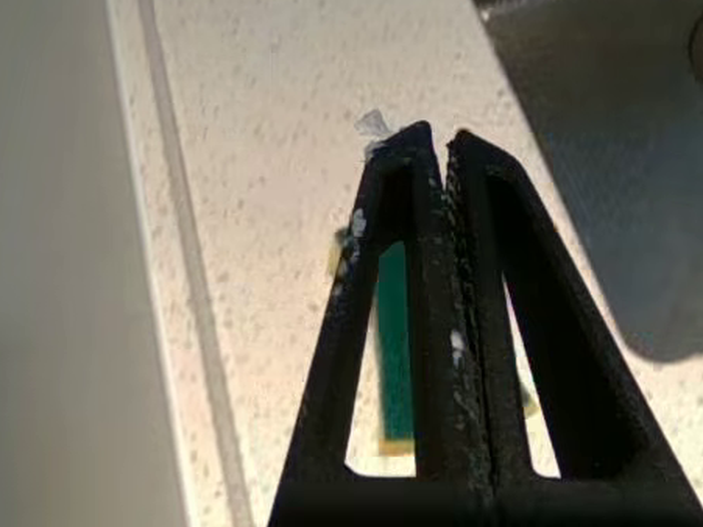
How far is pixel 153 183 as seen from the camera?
405mm

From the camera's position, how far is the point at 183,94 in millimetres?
470

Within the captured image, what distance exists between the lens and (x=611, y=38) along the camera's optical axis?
0.746 m

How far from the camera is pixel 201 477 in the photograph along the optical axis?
345 millimetres

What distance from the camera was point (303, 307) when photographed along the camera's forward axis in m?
0.398

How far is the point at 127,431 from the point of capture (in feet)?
0.977

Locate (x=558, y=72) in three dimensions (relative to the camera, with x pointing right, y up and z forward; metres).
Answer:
(0.151, 0.140, 0.737)

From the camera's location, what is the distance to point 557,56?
29.26 inches

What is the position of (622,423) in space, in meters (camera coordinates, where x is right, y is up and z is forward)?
(0.024, -0.014, 0.091)

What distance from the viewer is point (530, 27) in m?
0.754

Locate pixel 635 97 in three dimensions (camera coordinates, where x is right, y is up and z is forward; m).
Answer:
(0.202, 0.119, 0.720)

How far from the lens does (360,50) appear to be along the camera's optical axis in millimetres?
477
